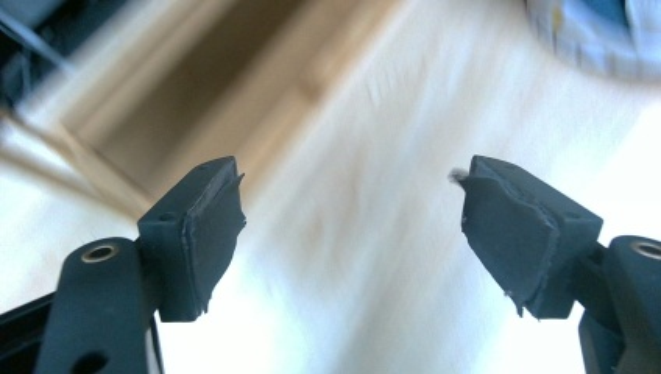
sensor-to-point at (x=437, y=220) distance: 0.204 m
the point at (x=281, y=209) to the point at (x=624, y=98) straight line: 0.227 m
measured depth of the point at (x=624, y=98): 0.207 m
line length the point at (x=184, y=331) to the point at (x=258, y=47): 0.235 m
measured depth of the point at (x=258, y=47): 0.301 m
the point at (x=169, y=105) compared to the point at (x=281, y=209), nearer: the point at (x=281, y=209)
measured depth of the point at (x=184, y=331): 0.211 m
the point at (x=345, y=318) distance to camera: 0.193 m
